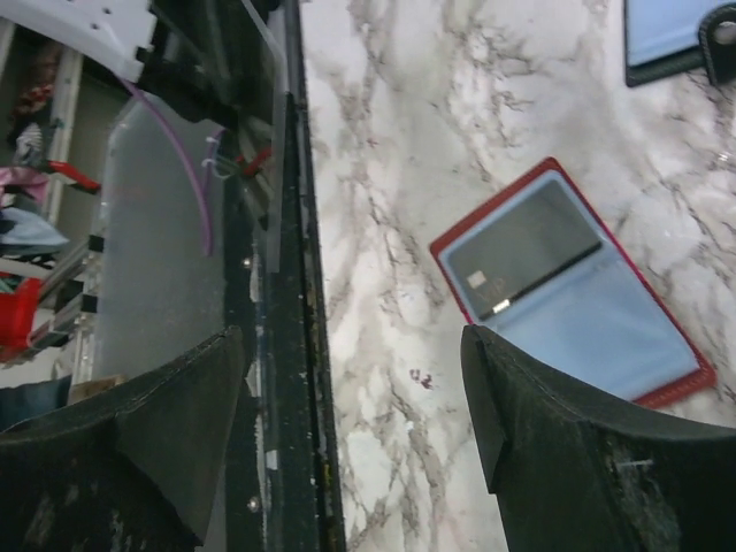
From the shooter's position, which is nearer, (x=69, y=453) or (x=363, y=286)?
(x=69, y=453)

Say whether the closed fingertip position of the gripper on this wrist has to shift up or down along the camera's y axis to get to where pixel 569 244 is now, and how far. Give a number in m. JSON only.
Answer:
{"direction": "up", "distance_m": 0.040}

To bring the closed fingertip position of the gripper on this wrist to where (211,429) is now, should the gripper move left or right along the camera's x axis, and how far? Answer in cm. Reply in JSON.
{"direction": "left", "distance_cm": 3.7}

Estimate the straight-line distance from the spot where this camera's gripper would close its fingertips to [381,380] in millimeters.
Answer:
205

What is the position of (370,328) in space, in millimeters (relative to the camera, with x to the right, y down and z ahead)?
(-1, 39, 364)

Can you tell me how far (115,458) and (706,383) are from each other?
0.815ft

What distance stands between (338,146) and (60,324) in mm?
681

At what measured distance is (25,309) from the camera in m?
0.922

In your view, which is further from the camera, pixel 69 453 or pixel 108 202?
pixel 108 202

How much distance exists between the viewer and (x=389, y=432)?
0.330m

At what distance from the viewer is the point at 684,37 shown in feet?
0.820

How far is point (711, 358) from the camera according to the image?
21.8cm

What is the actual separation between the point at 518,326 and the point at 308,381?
20.5cm

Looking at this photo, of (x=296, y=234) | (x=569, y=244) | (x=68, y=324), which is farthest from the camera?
(x=68, y=324)

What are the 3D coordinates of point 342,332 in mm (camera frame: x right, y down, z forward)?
(-25, 45, 384)

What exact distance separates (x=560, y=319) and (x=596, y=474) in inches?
8.12

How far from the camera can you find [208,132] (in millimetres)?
627

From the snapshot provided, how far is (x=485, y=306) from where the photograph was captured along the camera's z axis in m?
0.293

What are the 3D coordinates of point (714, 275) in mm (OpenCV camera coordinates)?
(172, -2, 224)

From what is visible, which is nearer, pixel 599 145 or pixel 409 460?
pixel 599 145

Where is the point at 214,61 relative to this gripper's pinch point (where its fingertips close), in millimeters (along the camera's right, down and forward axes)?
(-52, -100, 16)

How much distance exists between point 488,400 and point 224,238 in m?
0.474

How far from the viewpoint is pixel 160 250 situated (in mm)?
658

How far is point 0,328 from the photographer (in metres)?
0.900

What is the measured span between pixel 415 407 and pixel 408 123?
235 mm

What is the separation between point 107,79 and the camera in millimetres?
2462

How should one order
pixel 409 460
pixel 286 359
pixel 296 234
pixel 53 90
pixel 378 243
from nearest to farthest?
pixel 409 460, pixel 378 243, pixel 286 359, pixel 296 234, pixel 53 90
